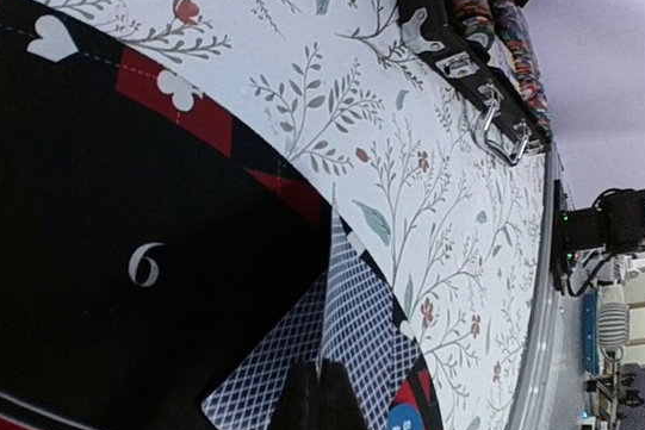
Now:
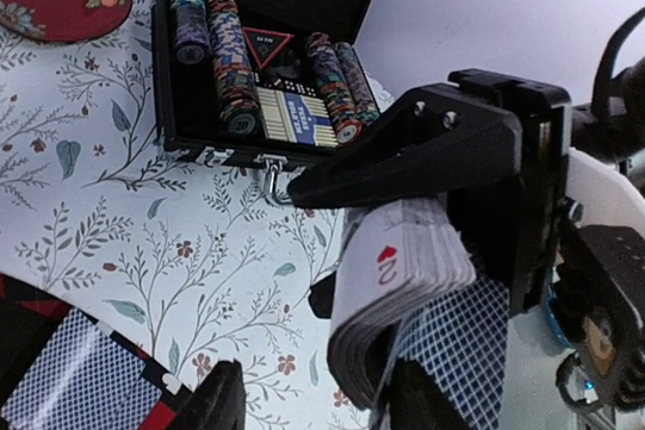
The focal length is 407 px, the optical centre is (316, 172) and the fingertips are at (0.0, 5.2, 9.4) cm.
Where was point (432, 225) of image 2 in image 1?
out of view
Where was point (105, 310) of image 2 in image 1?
[355, 215]
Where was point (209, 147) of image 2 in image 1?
[465, 52]
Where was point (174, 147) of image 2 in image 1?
[435, 36]
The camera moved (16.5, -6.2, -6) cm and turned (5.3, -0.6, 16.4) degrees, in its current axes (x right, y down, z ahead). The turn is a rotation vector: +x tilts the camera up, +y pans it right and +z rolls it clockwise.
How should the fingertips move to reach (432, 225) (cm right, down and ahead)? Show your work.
Same point in image 1: out of view, so can't triangulate
Depth by eye ~ 11.1 cm
Right of the camera = (x - centre x) * depth / focal length = (432 - 316) * 11.1 / 407 = 3.2 cm
Down from the camera = (y - centre y) * depth / focal length = (225 - 172) * 11.1 / 407 = 1.4 cm
From the fingertips = (right, down, depth) - fingertips = (3.2, 1.4, 11.1) - (0.0, 5.2, 9.4) = (3.2, -3.8, 1.7) cm
Would the fingertips close on that exact spot? no
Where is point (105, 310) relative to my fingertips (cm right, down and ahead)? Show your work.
Same point in image 1: (355, 215)
Lens distortion: too large to triangulate
Depth by eye ~ 23.3 cm
Right of the camera ~ -13.9 cm
Down from the camera ~ 9.1 cm
From the fingertips = (right, down, depth) - fingertips = (-13.9, 9.1, 23.3) - (0.0, 5.2, 9.4) = (-13.9, 3.9, 13.9) cm
Would the fingertips close on that exact spot? no
